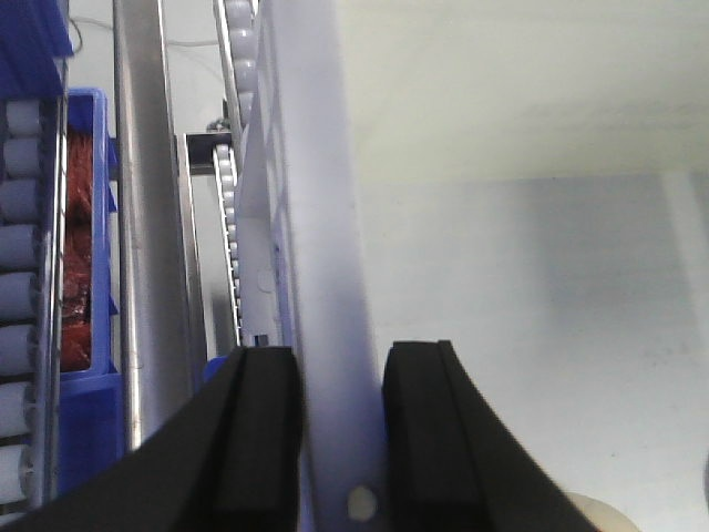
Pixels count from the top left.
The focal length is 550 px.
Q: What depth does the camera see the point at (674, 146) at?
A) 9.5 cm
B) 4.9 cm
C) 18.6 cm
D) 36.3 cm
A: D) 36.3 cm
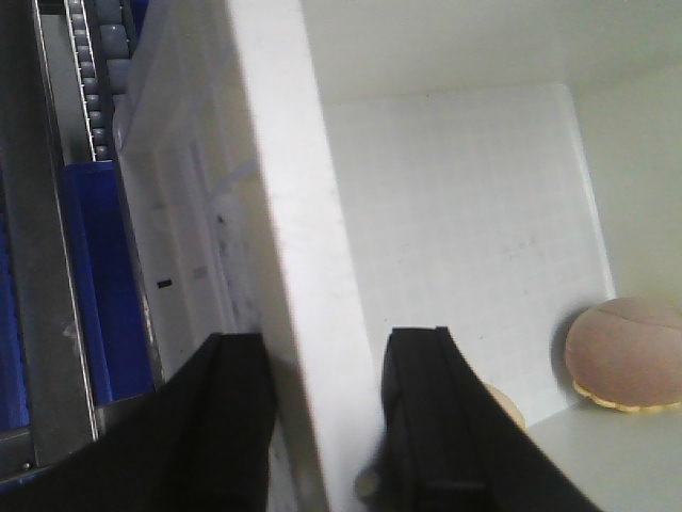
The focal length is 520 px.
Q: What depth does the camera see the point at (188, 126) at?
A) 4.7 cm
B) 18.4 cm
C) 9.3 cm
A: B) 18.4 cm
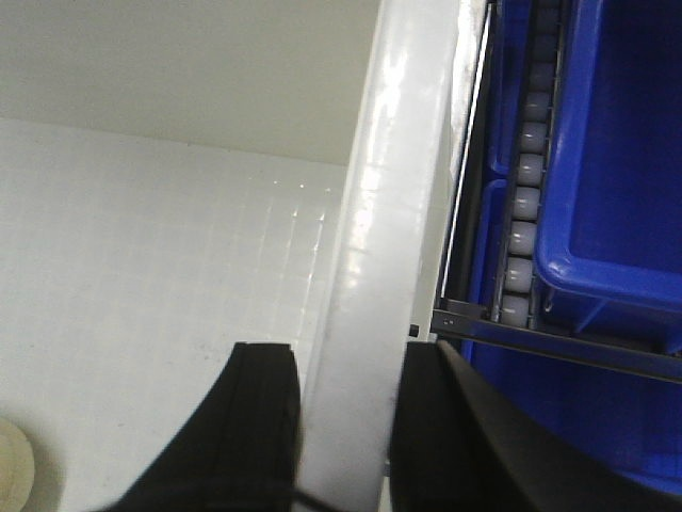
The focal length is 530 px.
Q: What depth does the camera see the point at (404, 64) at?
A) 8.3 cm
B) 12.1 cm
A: B) 12.1 cm
